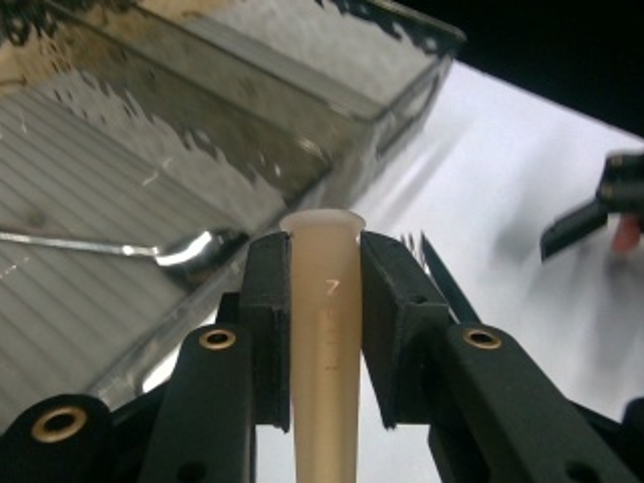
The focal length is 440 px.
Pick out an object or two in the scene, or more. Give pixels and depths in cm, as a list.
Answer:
- pale plastic chopstick [323, 333]: 8.9 cm
- metal spoon [73, 244]: 22.2 cm

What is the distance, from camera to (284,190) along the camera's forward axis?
21.5 centimetres

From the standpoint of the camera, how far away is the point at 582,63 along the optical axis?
1.793 feet

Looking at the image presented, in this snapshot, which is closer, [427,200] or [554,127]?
[427,200]

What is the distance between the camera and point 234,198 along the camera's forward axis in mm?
242

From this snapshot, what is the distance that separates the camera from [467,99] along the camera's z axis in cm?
41.8

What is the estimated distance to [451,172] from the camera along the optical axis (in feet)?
1.108

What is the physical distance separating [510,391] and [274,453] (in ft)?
0.478

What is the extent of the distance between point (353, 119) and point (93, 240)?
152 millimetres

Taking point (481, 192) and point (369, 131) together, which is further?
point (481, 192)

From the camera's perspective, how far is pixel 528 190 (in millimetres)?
345

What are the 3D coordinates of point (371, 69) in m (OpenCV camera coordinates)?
(0.040, -0.141, 0.362)

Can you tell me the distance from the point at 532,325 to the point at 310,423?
20.9 cm

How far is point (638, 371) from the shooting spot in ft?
0.837

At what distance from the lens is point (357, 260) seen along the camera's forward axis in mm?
97

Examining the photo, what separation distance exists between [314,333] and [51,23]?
269mm

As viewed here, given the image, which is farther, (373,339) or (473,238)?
(473,238)

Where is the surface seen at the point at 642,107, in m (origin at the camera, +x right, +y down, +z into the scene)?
(0.370, -0.156, 0.539)
